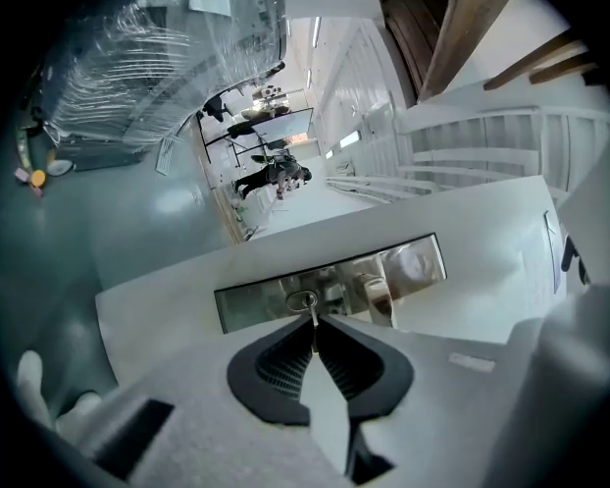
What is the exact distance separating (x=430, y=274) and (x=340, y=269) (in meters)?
0.133

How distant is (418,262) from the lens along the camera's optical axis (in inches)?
6.63

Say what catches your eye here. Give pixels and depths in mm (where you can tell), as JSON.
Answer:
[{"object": "lever handle", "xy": [382, 295], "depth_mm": 158}, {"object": "steel lock plate", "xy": [267, 295], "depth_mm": 168}, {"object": "thin metal key", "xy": [313, 311]}]

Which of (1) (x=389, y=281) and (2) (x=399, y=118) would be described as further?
(2) (x=399, y=118)

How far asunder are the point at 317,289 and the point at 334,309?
0.032 meters

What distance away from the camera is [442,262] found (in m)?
0.170

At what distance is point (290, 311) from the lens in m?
0.164

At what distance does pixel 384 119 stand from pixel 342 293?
2.497 meters

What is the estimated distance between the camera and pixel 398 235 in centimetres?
17.8

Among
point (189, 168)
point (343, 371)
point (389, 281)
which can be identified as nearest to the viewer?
point (343, 371)

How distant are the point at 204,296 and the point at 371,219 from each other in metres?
0.249

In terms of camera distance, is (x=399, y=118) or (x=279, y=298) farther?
(x=399, y=118)

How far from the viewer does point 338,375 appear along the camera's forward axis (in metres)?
0.079

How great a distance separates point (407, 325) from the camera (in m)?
0.157

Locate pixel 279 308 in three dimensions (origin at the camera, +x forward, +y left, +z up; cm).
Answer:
(16.5, 3.0, -7.6)

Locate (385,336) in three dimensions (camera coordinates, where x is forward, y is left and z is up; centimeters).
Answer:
(6.8, -4.5, -5.1)

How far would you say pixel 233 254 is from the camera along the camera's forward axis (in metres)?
0.181

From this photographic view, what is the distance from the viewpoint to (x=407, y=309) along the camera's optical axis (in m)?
0.161
